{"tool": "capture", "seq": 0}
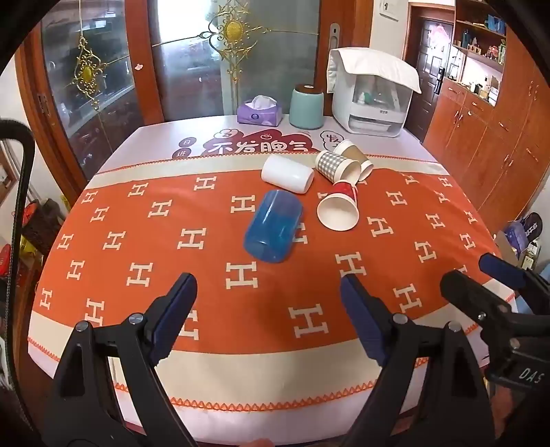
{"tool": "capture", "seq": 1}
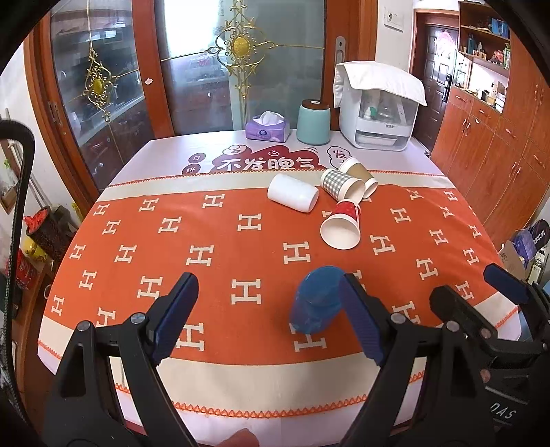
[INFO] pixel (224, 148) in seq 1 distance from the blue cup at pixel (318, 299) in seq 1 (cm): 58
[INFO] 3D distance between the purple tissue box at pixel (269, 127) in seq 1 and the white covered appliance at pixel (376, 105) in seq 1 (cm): 38
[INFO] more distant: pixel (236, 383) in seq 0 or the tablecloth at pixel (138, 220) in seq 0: tablecloth at pixel (138, 220) in seq 0
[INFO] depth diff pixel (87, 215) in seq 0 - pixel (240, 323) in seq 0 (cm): 12
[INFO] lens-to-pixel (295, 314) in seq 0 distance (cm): 27
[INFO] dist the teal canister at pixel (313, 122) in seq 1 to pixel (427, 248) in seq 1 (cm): 49
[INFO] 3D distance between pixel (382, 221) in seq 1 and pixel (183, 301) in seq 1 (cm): 44
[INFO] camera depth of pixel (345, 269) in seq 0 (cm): 32
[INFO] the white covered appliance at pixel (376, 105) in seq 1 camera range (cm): 56
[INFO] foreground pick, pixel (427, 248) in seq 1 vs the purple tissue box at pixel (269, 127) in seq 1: pixel (427, 248) in seq 1
